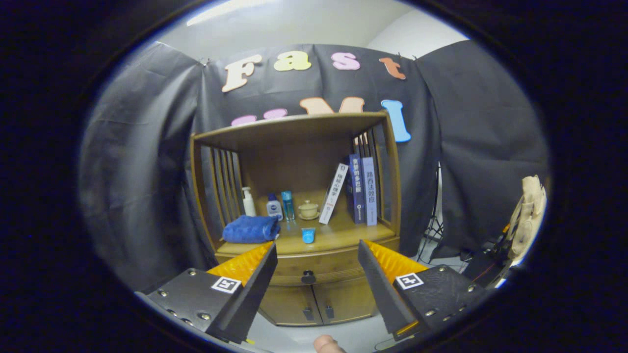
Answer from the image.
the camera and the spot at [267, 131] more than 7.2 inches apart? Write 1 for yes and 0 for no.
1
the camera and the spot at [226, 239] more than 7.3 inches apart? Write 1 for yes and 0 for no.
1
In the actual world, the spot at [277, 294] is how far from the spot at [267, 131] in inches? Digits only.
22.5
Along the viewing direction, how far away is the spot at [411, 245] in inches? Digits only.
38.0
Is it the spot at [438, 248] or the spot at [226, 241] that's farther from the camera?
spot at [438, 248]
